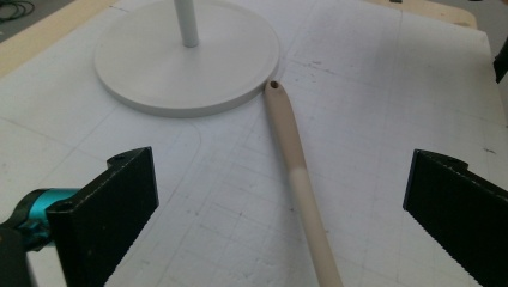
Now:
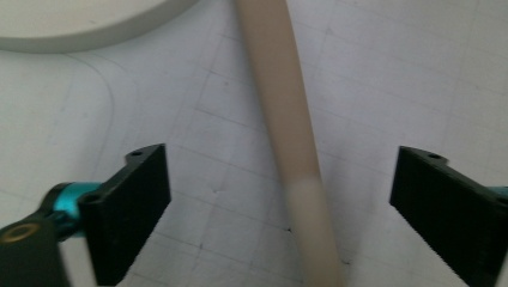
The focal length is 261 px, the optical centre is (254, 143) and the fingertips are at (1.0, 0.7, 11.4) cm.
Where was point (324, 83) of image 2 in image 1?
[310, 140]
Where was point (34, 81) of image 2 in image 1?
[163, 129]
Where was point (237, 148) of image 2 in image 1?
[263, 166]
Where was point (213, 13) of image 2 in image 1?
[254, 107]
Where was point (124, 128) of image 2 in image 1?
[204, 152]
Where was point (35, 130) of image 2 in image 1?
[159, 150]
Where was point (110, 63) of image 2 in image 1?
[202, 124]
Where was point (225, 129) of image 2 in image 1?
[257, 156]
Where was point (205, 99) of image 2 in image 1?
[248, 143]
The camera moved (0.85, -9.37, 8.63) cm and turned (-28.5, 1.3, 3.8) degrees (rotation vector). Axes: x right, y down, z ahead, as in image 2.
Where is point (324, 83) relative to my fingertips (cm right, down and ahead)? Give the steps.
In image 1: (310, 140)
Lens distortion: small
Without the rotation = (310, 140) rotated by (28.5, -1.3, -3.8) degrees = (306, -7)
Shift in y = -7 - 83 = -90 px
Pixels from centre = -7 - 143 = -150 px
Depth = (focal length × move down - pixels from centre × move ahead) / shift = (261 × (-9.37) - (-150) × 8.63) / (-90) = (-2445.57 - (-1294.5)) / (-90) = -1151.07 / (-90) = 12.8 cm
Right of the camera = (x - centre x) × depth / focal length = (324 - 254) × 12.8 / 261 = 3.4 cm
Down from the camera = (y - centre y) × depth / focal length = (83 - 143) × 12.8 / 261 = -2.9 cm
Offset = (right, down, depth) - fingertips = (3.4, -2.9, 12.8) - (1.0, 0.7, 11.4) = (2.4, -3.6, 1.4) cm
If I closed now, would that point be between the fingertips? no
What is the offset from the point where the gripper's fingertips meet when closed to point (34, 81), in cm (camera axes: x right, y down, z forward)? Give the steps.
In image 1: (163, 129)
Lens distortion: small
Without the rotation = (163, 129) rotated by (28.5, -1.3, -3.8) degrees = (135, -10)
Shift in x = 135 - 34 = 101 px
Pixels from centre = 135 - 254 = -119 px
Depth = (focal length × move right - pixels from centre × move ahead) / shift = (261 × 0.85 - (-119) × 8.63) / 101 = (221.85 - (-1026.97)) / 101 = 1248.82 / 101 = 12.4 cm
Right of the camera ≈ -10.6 cm
Down from the camera ≈ -3.0 cm
Offset = (right, down, depth) - fingertips = (-10.6, -3.0, 12.4) - (1.0, 0.7, 11.4) = (-11.6, -3.7, 1.0) cm
If I closed now, would that point be between the fingertips? no
